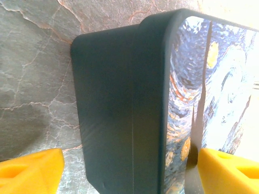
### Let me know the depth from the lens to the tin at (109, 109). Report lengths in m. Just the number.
0.081

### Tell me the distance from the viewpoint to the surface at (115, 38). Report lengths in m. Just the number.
0.067

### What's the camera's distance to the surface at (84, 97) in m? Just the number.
0.100

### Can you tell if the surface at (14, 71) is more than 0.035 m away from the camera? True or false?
True.

